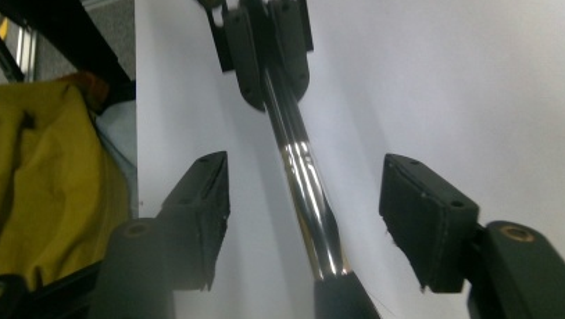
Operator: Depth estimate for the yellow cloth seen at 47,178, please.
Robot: 25.1 centimeters.
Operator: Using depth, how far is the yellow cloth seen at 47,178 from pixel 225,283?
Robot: 19.4 centimeters.
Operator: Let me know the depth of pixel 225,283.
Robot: 16.9 centimeters.
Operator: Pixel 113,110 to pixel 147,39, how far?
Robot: 14.7 centimeters.
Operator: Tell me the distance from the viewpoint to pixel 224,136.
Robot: 19.3 centimeters.
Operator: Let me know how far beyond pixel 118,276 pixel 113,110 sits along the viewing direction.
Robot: 28.4 centimeters.
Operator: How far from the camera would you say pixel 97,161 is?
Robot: 26.2 centimeters.
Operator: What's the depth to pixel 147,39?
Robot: 22.4 centimeters.
